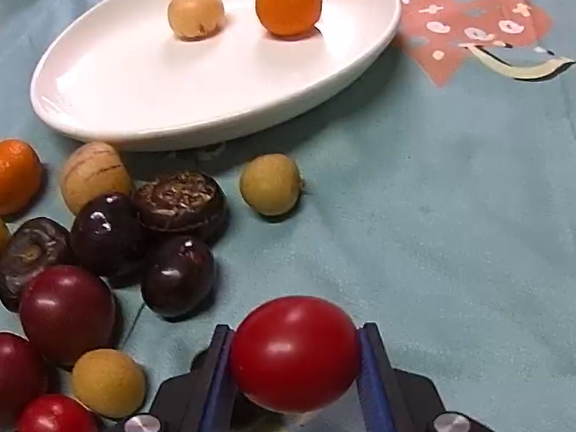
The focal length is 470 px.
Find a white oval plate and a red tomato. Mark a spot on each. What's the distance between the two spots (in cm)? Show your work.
White oval plate: pixel (93, 105), depth ~ 28.6 cm
Red tomato: pixel (294, 355), depth ~ 10.2 cm
Difference in the image plane ~ 17.4 cm
Depth difference = 28.6 - 10.2 = 18.4 cm
Distance = sqrt(difference in the image plane**2 + depth difference**2) = sqrt(17.4**2 + 18.4**2) = 25.3 cm
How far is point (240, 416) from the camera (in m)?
0.148
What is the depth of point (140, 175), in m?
0.243
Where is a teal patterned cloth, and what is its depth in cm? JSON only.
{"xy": [533, 219], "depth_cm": 18.8}
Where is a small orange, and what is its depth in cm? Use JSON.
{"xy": [288, 6], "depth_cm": 28.2}
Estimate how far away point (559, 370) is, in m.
0.142
